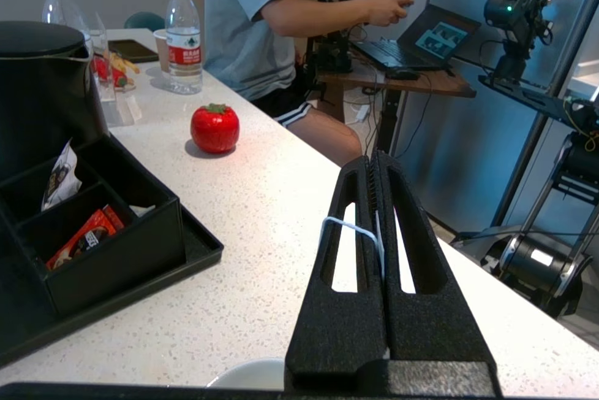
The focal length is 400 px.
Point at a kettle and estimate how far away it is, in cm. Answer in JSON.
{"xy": [22, 103], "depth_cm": 40.1}
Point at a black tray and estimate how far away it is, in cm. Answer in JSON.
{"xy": [3, 321], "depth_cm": 33.9}
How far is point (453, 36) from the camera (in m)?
1.379
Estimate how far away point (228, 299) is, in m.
0.393
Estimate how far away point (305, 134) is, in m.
1.209
